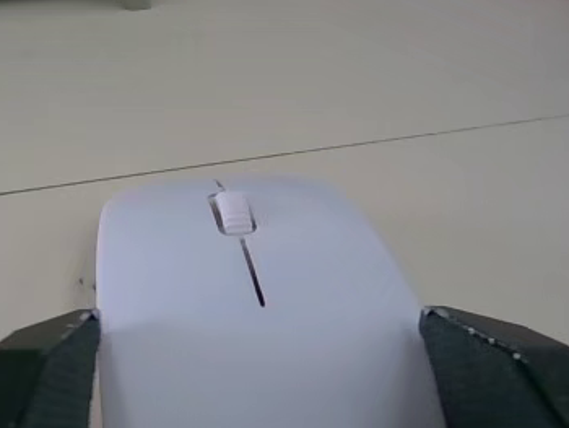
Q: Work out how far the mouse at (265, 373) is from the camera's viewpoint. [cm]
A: 9.1 centimeters
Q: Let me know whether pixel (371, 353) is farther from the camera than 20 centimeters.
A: No
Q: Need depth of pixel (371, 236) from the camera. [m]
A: 0.121 meters
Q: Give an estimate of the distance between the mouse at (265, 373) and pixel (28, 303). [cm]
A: 7.0 centimeters
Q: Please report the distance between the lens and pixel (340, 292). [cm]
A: 10.6 centimeters
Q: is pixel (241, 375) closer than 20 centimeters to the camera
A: Yes
